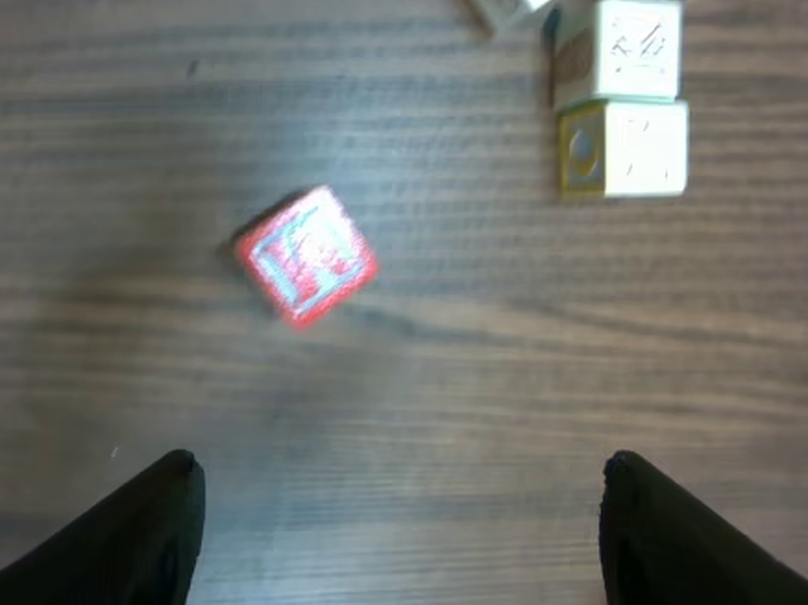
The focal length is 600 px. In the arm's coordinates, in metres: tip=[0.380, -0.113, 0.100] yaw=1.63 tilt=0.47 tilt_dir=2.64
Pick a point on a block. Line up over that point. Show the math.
Block: pixel (304, 252)
Where the gripper would land: (304, 355)
Offset right in the picture ≈ -0.004 m
Offset up in the picture ≈ 0.035 m
Picture right, in the arm's axes = (cos(yaw), sin(yaw)) = (cos(1.63), sin(1.63)) = (-0.059, 0.998)
Picture up, in the arm's axes = (-sin(yaw), cos(yaw)) = (-0.998, -0.059)
Move = offset right × picture right + offset up × picture up = -0.004 × (-0.059, 0.998) + 0.035 × (-0.998, -0.059) = (-0.035, -0.006) m
Target = tip + move = (0.380, -0.113) + (-0.035, -0.006) = (0.345, -0.119) m
Distance to move = √((-0.035)² + (-0.006)²) = 0.036 m
Lined up already (within 0.02 m)? 0.036 ≥ 0.02, so no
